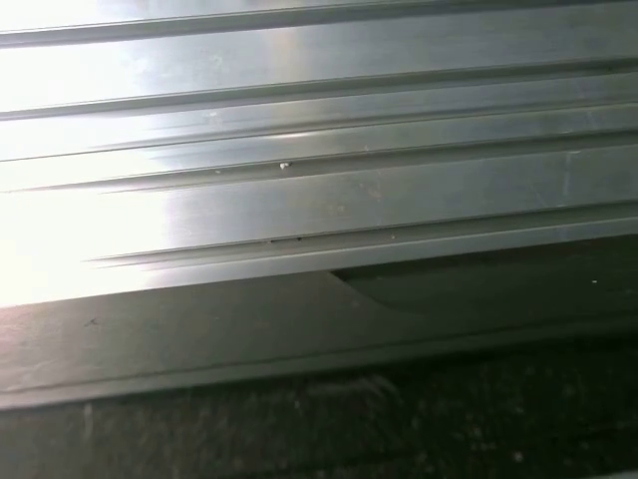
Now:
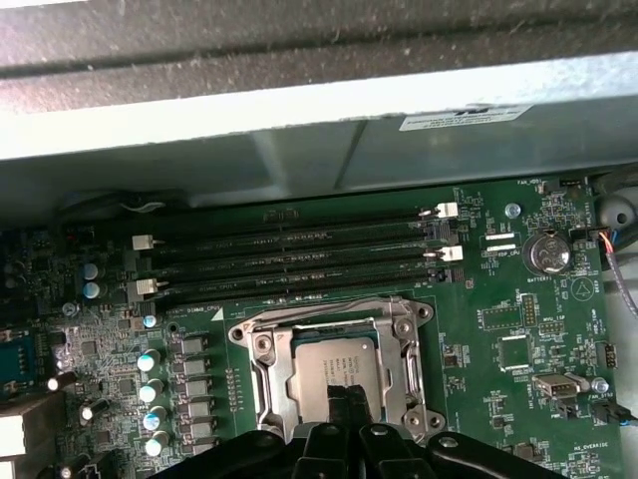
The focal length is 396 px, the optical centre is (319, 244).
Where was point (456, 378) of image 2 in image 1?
out of view
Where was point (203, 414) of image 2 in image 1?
out of view
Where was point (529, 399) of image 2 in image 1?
out of view
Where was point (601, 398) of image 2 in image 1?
out of view
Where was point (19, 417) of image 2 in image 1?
out of view
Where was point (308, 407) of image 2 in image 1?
out of view
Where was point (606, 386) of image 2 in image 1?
out of view
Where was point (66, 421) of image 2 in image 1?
out of view
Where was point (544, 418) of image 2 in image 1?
out of view
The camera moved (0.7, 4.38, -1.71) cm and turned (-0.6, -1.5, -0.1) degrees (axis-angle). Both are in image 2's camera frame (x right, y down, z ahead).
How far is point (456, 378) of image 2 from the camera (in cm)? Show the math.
Same point in image 1: out of view, so can't triangulate
Estimated depth ≈ 20.1 cm
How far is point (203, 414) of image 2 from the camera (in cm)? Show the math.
Same point in image 1: out of view, so can't triangulate
Estimated depth ≈ 19.0 cm
